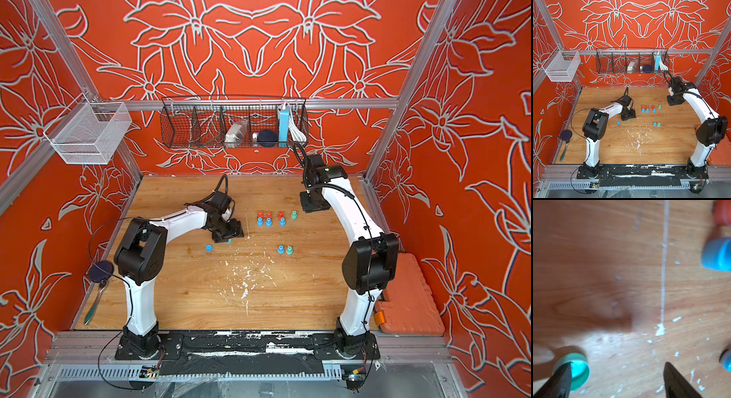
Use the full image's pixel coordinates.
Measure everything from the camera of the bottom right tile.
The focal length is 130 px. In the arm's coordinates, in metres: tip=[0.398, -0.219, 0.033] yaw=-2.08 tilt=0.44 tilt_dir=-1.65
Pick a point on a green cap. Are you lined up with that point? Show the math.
Green cap: pixel (581, 373)
Going straight down, the gripper lands at: (608, 355)
Offset right in the image ≈ -0.024 m
Offset up in the image ≈ -0.008 m
Image right, in the arm's axes = (cos(yaw), sin(yaw)) = (cos(-2.08), sin(-2.08)) = (-0.487, -0.873)
Image up, in the arm's axes = (-sin(yaw), cos(yaw)) = (0.873, -0.487)
Move = offset right · image right + offset up · image up = -0.024 · (-0.487, -0.873) + (-0.008) · (0.873, -0.487) = (0.005, 0.025) m
Target = tip + move = (0.398, -0.219) + (0.005, 0.025) = (0.403, -0.194) m
Length of the move = √(0.005² + 0.025²) = 0.025 m
Lined up (within 0.02 m)? 0.025 ≥ 0.02, so no
